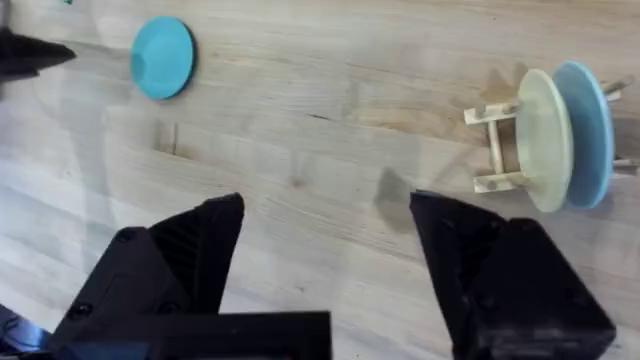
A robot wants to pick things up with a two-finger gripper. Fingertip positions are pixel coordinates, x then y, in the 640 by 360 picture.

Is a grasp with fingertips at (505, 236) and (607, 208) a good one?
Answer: No

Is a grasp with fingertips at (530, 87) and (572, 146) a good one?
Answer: No

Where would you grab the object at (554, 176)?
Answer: [[481, 164], [583, 133]]

